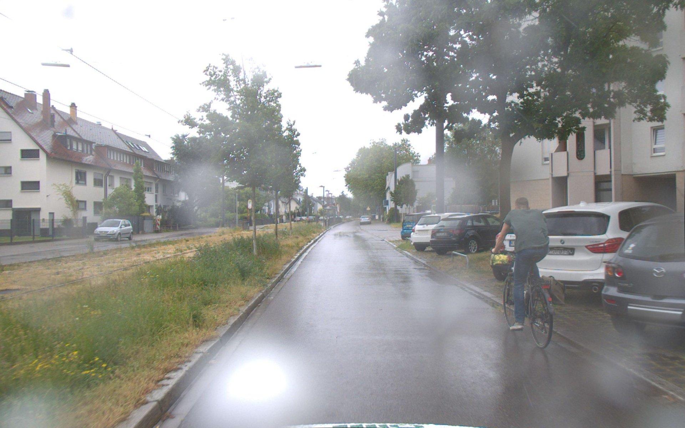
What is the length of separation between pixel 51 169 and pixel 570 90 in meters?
45.0

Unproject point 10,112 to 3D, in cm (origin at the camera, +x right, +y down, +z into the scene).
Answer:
(-2834, -779, 4829)

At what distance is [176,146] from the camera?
7599cm

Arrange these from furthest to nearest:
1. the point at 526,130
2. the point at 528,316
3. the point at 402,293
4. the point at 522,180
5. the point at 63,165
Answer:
the point at 63,165 → the point at 522,180 → the point at 526,130 → the point at 402,293 → the point at 528,316

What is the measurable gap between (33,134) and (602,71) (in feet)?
156

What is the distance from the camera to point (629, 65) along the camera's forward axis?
552 inches

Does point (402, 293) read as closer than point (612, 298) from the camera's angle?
No

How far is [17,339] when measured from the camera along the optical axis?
5292mm

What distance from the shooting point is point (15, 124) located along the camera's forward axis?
48.1m

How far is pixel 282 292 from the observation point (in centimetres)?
1144

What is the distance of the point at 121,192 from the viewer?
52.1m

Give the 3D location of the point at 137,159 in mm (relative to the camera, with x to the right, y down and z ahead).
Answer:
(-25710, -5975, 70364)

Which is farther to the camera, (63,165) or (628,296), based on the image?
(63,165)

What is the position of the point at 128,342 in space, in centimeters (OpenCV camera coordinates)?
(-233, 133, 609)

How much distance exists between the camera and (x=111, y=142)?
69.0 meters

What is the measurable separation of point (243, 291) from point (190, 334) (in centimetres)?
341

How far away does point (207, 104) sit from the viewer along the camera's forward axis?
17.2 metres

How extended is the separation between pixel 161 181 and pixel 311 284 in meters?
68.7

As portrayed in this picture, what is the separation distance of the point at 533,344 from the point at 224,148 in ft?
39.4

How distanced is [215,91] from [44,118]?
44.2 meters

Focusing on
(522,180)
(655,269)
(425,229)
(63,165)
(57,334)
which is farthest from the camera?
(63,165)

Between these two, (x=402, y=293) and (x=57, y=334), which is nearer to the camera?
(x=57, y=334)

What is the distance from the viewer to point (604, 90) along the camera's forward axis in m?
18.5
